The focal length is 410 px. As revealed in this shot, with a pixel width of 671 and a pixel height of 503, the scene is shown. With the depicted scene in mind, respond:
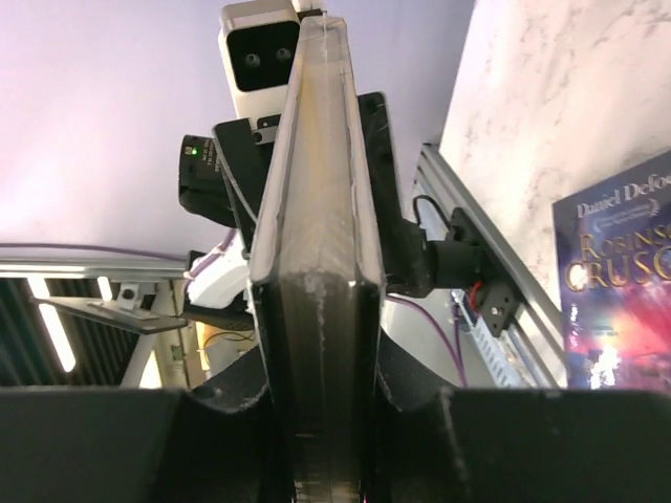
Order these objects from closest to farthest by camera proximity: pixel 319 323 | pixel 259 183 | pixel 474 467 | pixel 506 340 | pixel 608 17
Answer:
1. pixel 474 467
2. pixel 319 323
3. pixel 259 183
4. pixel 608 17
5. pixel 506 340

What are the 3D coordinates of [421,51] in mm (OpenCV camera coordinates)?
(143, -324, 656)

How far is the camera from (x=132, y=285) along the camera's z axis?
33.06 inches

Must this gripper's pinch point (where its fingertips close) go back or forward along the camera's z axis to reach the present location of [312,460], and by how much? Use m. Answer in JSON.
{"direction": "back", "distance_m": 0.071}

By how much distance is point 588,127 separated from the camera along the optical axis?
13.66 inches

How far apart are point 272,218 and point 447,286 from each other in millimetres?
472

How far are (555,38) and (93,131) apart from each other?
69.2 centimetres

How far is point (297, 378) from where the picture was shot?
0.213ft

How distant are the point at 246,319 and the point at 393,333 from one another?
17.38 inches

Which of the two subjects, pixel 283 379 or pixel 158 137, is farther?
pixel 158 137

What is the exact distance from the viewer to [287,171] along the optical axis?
76 millimetres

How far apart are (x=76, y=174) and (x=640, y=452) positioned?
875 millimetres

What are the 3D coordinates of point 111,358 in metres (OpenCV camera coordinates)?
(-2.126, 1.020, 3.897)

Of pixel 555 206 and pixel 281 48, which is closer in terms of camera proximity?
pixel 281 48

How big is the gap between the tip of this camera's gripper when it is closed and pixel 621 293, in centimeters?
24.4

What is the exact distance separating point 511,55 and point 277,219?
0.509 metres

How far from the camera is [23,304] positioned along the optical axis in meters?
2.837

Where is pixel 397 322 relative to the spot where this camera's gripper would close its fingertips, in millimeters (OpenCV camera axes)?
(143, 132, 750)

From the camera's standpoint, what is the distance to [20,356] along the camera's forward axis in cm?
281.9

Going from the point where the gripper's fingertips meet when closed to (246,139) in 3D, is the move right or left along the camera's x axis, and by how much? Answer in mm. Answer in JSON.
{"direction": "left", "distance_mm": 45}

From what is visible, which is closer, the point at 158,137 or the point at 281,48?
the point at 281,48

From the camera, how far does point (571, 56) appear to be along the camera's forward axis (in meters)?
0.368

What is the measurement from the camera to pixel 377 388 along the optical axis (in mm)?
74

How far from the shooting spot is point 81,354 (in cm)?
344.2

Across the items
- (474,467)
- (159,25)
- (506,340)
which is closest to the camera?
(474,467)

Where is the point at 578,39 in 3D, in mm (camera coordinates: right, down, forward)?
(218, -190, 361)

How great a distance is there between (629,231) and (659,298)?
0.050m
